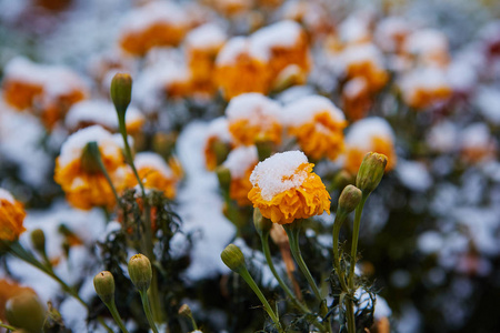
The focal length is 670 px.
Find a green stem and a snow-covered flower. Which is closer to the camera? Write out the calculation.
Green stem: at (298, 255), depth: about 32.0 cm
Snow-covered flower: at (91, 180), depth: about 41.4 cm
Compare the depths: 32.0 < 41.4
Closer to the camera: green stem
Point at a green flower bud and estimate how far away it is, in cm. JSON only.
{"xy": [121, 92], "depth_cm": 37.5}
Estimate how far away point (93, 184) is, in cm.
41.7
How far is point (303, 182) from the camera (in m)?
0.314
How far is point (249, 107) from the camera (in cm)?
42.6
